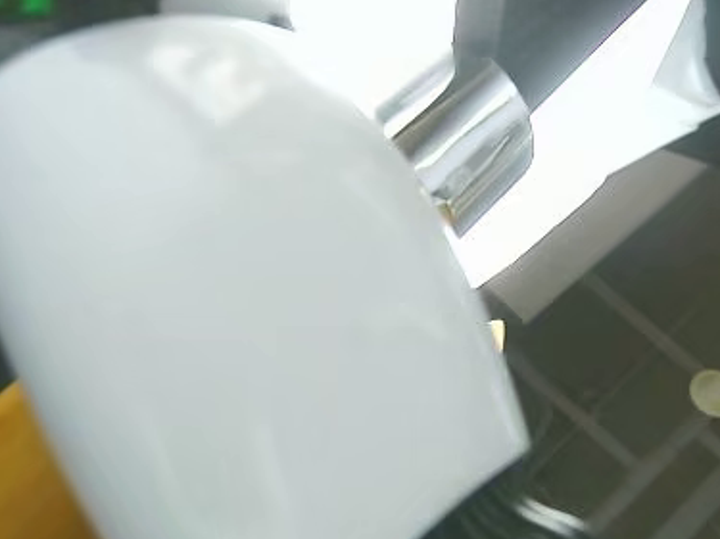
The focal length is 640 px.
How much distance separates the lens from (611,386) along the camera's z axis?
240.0 cm

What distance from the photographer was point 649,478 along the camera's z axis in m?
2.246

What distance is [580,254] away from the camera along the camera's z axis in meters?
2.289

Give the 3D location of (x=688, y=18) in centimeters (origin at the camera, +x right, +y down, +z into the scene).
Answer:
(32.9, -25.2, 64.8)

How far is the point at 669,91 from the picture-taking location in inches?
28.23

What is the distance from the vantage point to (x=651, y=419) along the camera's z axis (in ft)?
7.693

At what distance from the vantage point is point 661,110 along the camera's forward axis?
0.742 meters

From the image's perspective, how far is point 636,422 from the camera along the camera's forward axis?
234.2 cm

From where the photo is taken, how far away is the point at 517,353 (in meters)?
2.453

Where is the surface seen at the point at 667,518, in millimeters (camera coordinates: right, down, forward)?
(1125, 912, 2220)

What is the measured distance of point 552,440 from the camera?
92.22 inches
